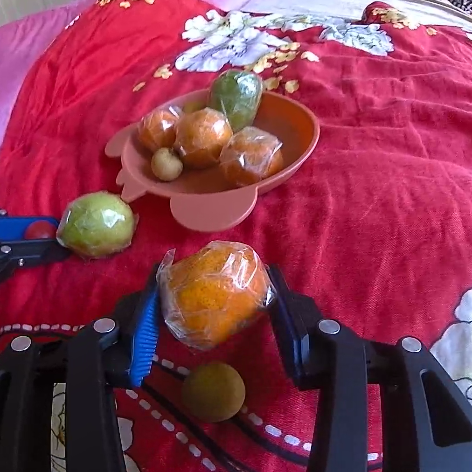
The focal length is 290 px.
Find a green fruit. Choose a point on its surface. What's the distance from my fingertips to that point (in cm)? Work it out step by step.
Where the fingertips would meet: at (217, 279), depth ~ 12.9 cm
Green fruit: at (236, 90), depth ~ 20.3 cm
Forward = object depth - fingertip depth = 20.3 - 12.9 = 7.4 cm
Right of the fingertips ~ 1.4 cm
Down from the fingertips ~ -11.9 cm
Total distance = sqrt(forward**2 + right**2 + down**2) = sqrt(7.4**2 + 1.4**2 + (-11.9)**2) = 14.1 cm
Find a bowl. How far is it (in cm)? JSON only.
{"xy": [204, 202], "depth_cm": 15.3}
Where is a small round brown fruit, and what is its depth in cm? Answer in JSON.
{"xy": [215, 387], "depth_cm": 9.4}
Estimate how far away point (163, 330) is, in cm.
13.2
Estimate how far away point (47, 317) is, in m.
0.149
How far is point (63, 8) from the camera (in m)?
0.412
